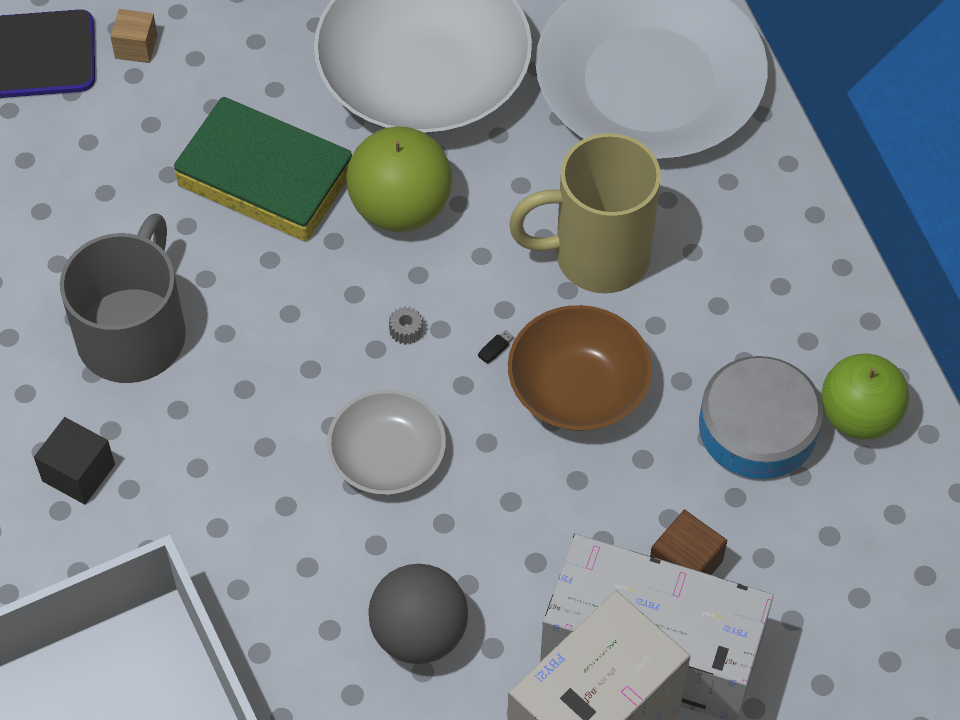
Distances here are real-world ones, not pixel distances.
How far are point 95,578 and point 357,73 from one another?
19.29 inches

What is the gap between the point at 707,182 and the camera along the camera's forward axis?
1752 mm

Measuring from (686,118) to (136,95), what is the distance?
1.405 ft

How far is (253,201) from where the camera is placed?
1711 millimetres

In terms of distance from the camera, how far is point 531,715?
1368mm

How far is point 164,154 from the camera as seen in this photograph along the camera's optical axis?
5.787ft

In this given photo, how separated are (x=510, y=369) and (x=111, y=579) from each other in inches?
12.61

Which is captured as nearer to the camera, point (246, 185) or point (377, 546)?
point (377, 546)

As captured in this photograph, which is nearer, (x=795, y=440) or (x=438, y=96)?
(x=795, y=440)

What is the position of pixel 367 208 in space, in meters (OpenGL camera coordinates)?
(-0.083, 0.111, -1.687)

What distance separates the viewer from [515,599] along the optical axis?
1577mm

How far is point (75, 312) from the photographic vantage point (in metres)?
1.60

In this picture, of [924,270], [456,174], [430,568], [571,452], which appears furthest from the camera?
[924,270]

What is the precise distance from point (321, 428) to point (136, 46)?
363 millimetres

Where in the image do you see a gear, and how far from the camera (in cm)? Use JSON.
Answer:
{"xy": [406, 319], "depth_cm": 168.2}

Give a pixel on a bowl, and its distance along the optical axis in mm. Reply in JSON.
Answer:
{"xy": [579, 367], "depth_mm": 1665}

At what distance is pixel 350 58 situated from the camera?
5.895ft

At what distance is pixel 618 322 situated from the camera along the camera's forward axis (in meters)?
1.66

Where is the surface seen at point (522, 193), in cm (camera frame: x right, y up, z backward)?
(3.2, 12.7, -174.7)
